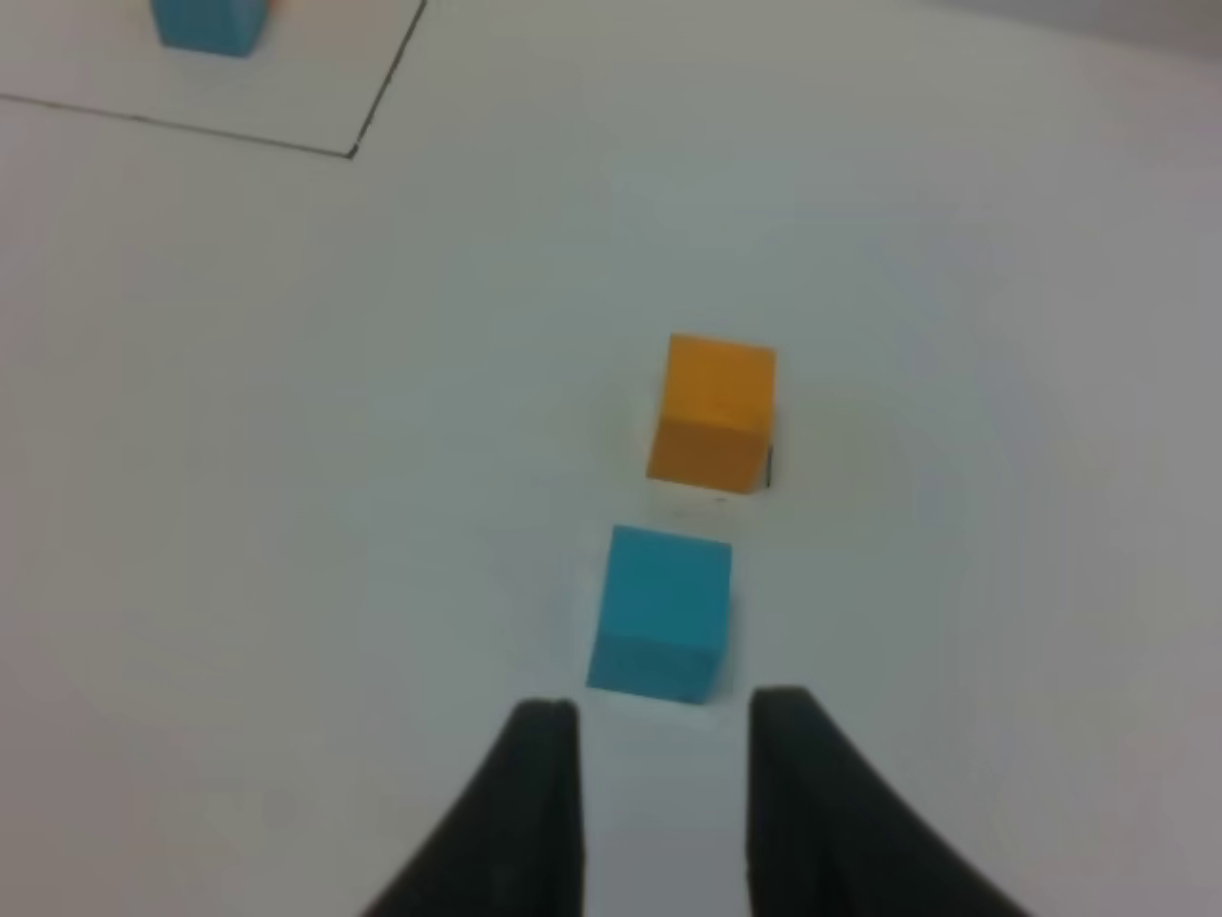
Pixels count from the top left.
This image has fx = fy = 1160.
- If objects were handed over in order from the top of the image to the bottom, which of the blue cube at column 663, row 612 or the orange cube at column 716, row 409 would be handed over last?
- The blue cube
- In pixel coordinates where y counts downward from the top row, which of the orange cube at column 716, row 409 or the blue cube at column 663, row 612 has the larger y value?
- The blue cube
